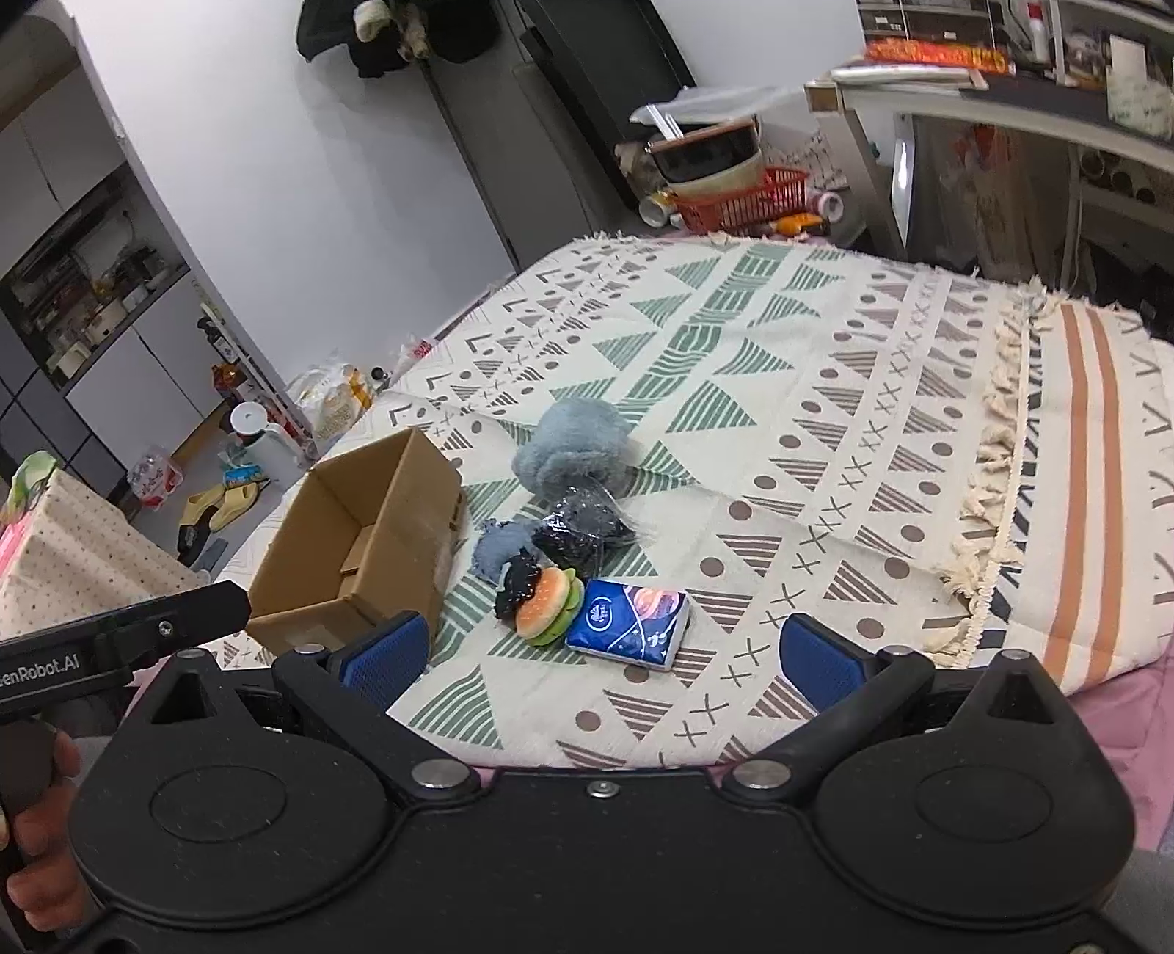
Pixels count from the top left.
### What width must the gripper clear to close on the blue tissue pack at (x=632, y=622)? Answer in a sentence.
To grasp the blue tissue pack at (x=632, y=622), the gripper must open about 7.4 cm.

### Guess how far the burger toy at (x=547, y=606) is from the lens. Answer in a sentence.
The distance between the lens and the burger toy at (x=547, y=606) is 36.6 cm.

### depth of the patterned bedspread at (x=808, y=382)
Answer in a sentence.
The estimated depth of the patterned bedspread at (x=808, y=382) from the camera is 48.0 cm.

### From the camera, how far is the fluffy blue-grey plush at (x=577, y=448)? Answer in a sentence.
Looking through the camera, the fluffy blue-grey plush at (x=577, y=448) is about 42.4 cm away.

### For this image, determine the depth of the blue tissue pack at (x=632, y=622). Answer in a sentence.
Along the camera's viewing axis, the blue tissue pack at (x=632, y=622) is 35.8 cm out.

